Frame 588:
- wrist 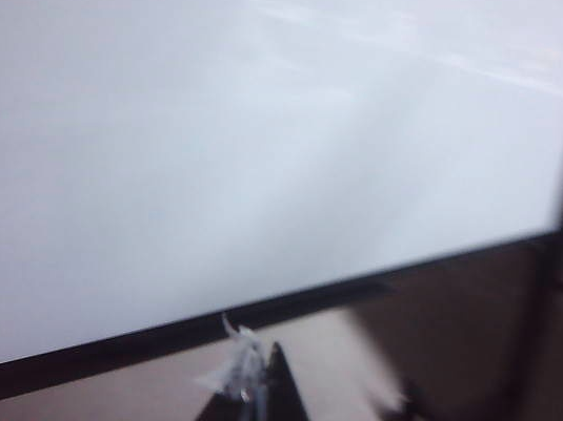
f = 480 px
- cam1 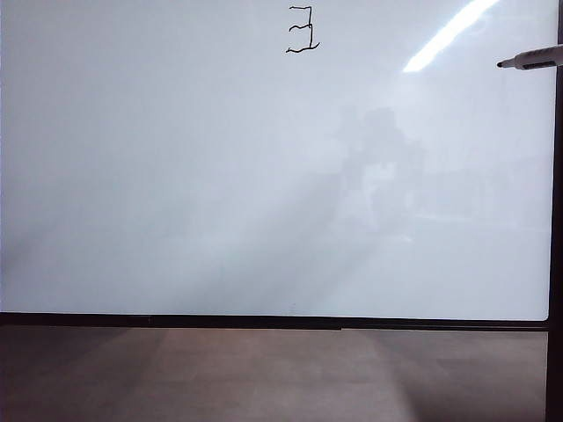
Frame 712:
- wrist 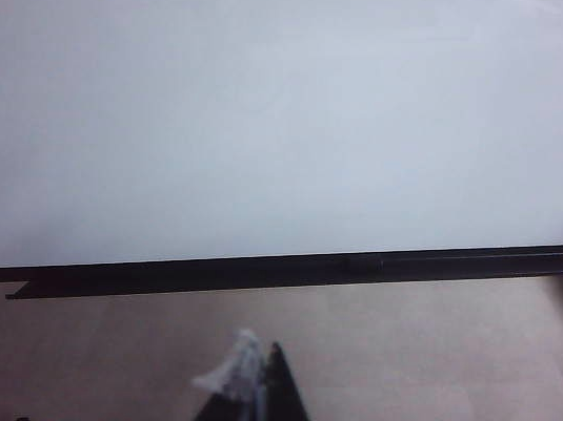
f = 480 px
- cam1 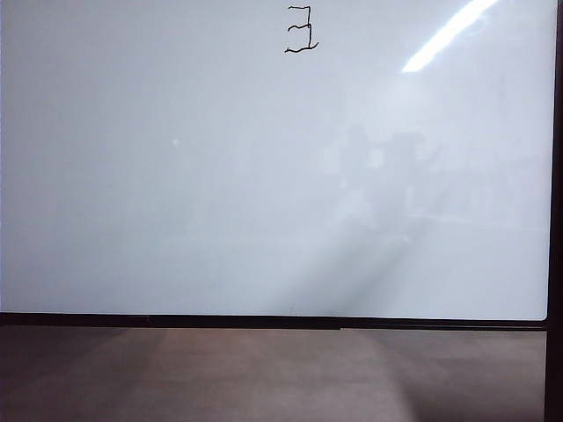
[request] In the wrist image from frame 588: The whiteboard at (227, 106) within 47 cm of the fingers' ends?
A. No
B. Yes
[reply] B
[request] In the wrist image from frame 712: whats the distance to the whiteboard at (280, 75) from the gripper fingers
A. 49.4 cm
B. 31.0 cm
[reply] B
